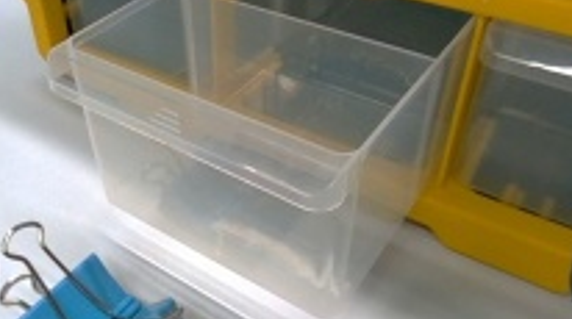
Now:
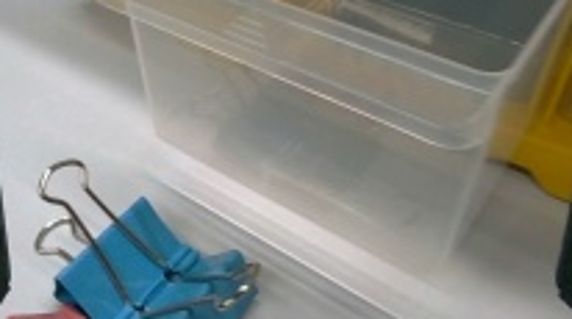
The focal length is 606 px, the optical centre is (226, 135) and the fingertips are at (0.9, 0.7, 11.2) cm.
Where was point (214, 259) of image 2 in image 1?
[153, 306]
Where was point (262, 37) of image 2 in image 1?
[178, 125]
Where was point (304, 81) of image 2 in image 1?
[210, 159]
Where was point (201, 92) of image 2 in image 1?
[150, 161]
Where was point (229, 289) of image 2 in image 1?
out of view
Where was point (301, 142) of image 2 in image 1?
[237, 204]
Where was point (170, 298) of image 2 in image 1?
out of view
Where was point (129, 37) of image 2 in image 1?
[83, 118]
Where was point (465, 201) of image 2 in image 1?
[347, 254]
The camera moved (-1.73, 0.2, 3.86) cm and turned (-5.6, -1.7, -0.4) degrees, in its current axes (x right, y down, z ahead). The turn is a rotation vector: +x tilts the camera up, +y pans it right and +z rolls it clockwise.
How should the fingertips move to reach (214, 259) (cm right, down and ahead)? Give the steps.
In image 1: (153, 306)
Lens distortion: small
Without the rotation = (153, 306) rotated by (5.6, 1.7, 0.4) degrees = (172, 243)
Shift in x = 172 - 214 = -42 px
Pixels from centre = 172 - 226 = -54 px
Depth = (focal length · move right - pixels from centre · move ahead) / shift = (606 · (-1.73) - (-54) · 3.86) / (-42) = (-1048.38 - (-208.44)) / (-42) = -839.94 / (-42) = 20.0 cm
Right of the camera = (x - centre x) · depth / focal length = (214 - 226) · 20.0 / 606 = -0.4 cm
Down from the camera = (y - centre y) · depth / focal length = (259 - 135) · 20.0 / 606 = 4.1 cm
From the fingertips = (right, down, depth) - fingertips = (-0.4, 4.1, 20.0) - (0.9, 0.7, 11.2) = (-1.3, 3.4, 8.8) cm
Between the fingers? no
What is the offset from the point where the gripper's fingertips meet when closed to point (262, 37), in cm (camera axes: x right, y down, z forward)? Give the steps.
In image 1: (178, 125)
Lens distortion: small
Without the rotation = (178, 125) rotated by (5.6, 1.7, 0.4) degrees = (196, 65)
Shift in x = 196 - 262 = -66 px
Pixels from centre = 196 - 226 = -30 px
Depth = (focal length · move right - pixels from centre · move ahead) / shift = (606 · (-1.73) - (-30) · 3.86) / (-66) = (-1048.38 - (-115.8)) / (-66) = -932.58 / (-66) = 14.1 cm
Right of the camera = (x - centre x) · depth / focal length = (262 - 226) · 14.1 / 606 = 0.8 cm
Down from the camera = (y - centre y) · depth / focal length = (37 - 135) · 14.1 / 606 = -2.3 cm
From the fingertips = (right, down, depth) - fingertips = (0.8, -2.3, 14.1) - (0.9, 0.7, 11.2) = (-0.1, -3.0, 2.9) cm
Between the fingers? no
